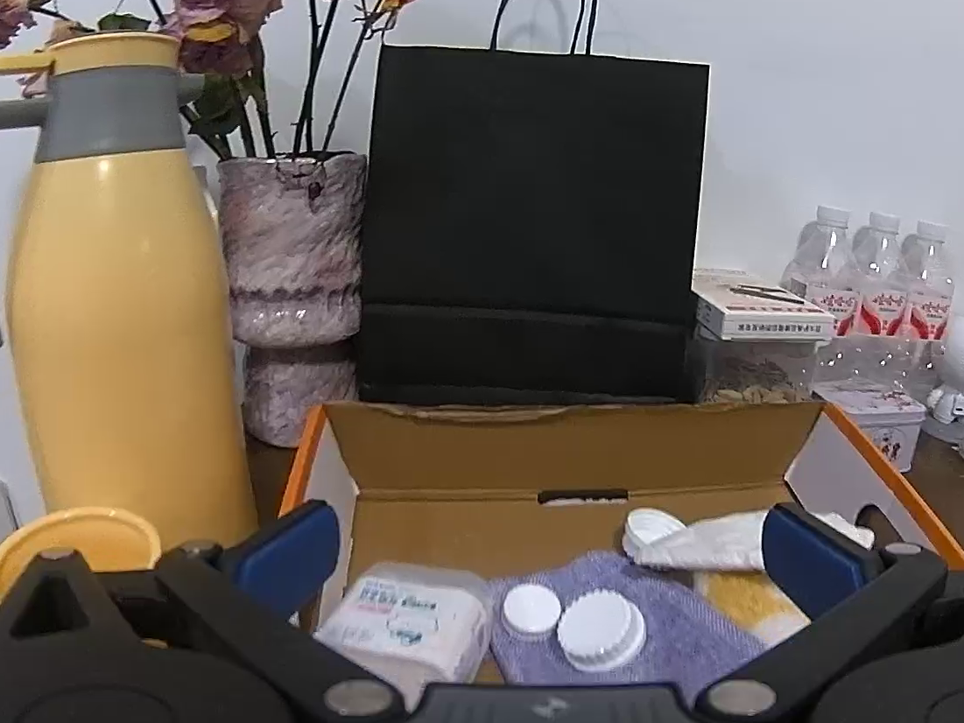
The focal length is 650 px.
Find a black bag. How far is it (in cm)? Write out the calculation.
Location: (530, 225)
Edges: (369, 168), (699, 188)
Span in the image = sqrt((699 - 369)^2 + (188 - 168)^2) = 331 px
True span: about 24.7 cm
Depth = focal length * true span / span in the image = 650 * 24.7 / 331 = 48.5 cm
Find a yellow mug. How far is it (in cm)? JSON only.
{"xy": [111, 537], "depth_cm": 26.0}
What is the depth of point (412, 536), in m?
0.36
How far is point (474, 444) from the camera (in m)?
0.39
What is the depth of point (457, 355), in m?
0.50
